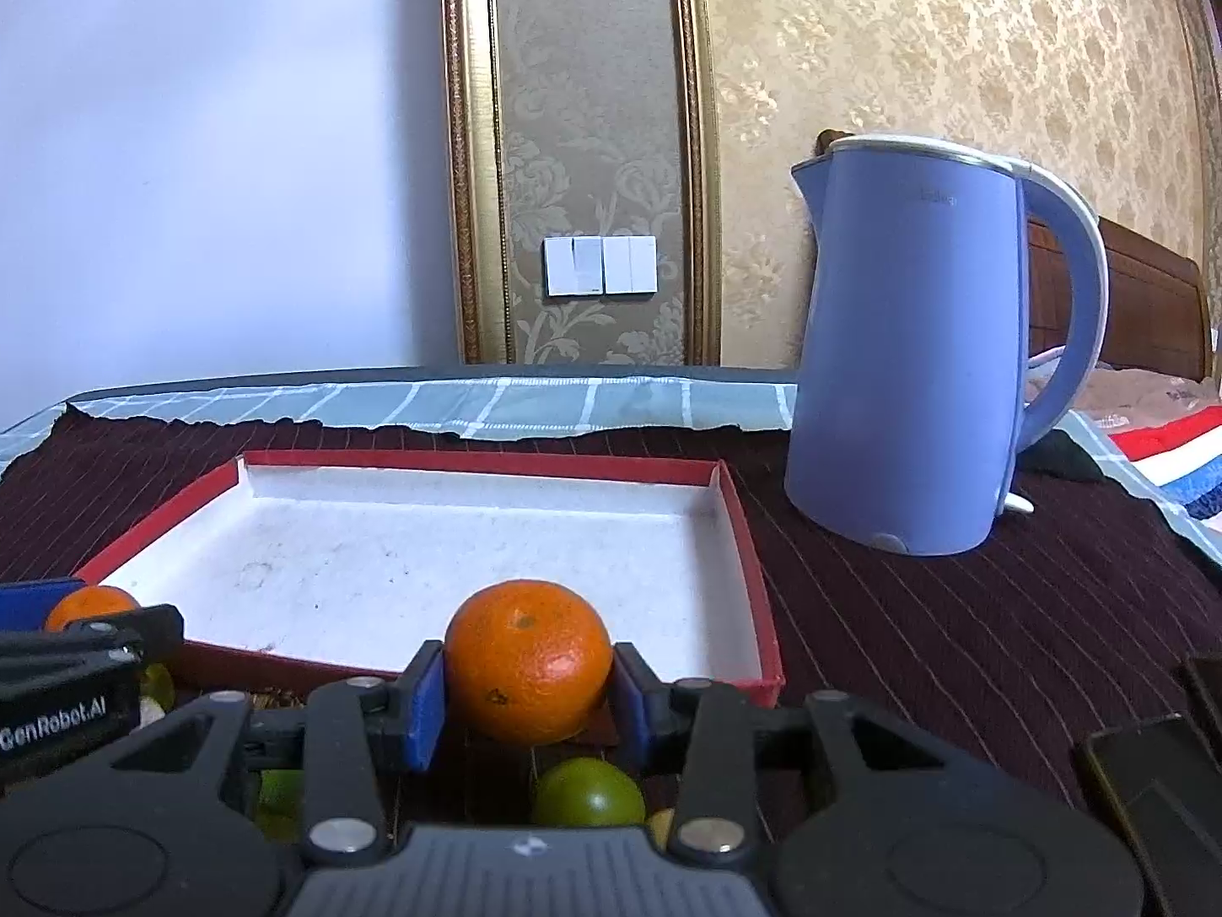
> If the orange near (526, 645) were in the middle of the frame, which direction, right or left, would the camera turn to put the blue kettle there instead?
[A] right
[B] left
[A] right
> In the camera image, which way does the gripper travel when it goes straight from the orange near (526, 645) over to the blue kettle: right or left?
[A] left
[B] right
[B] right
> If this image loads line by line from the top down, which of the blue kettle or the orange near (526, 645) appears on screen first?
[A] the blue kettle
[B] the orange
[A] the blue kettle
